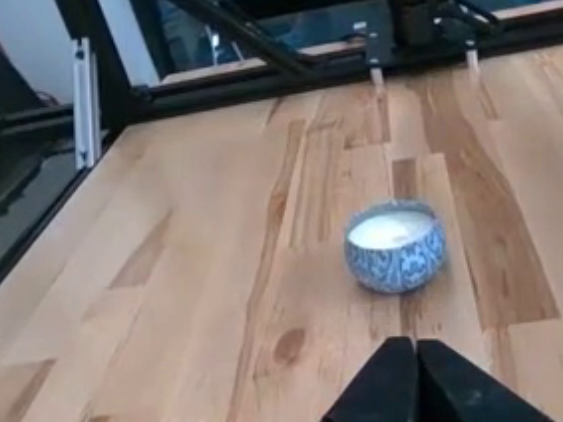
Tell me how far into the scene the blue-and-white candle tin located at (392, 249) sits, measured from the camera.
Somewhere near 38.1 centimetres.
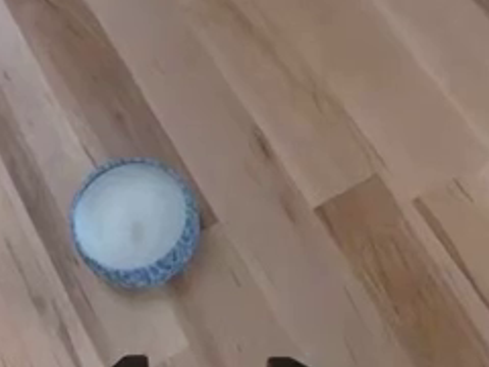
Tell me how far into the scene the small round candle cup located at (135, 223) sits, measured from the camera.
Somewhere near 32.3 centimetres.
